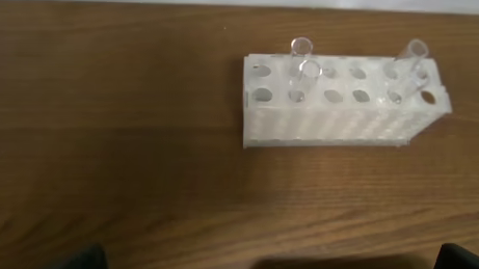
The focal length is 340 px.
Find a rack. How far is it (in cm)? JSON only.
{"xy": [343, 108], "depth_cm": 28.6}
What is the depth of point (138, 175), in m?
0.34
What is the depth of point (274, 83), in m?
0.29
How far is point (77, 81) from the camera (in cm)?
37.0
